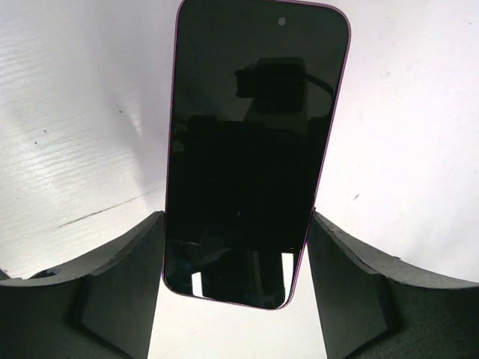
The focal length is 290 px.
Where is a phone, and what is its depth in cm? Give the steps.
Position in the image: (254, 150)
Opposite edges: (169, 144), (323, 158)
Apparent span = sqrt((323 - 169)^2 + (158 - 144)^2) = 155 px
Real span: about 6.8 cm
Distance from the camera = focal length * real span / apparent span = 290 * 6.8 / 155 = 12.7 cm
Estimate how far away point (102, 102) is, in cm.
15.0
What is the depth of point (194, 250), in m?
0.145
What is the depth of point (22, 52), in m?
0.127
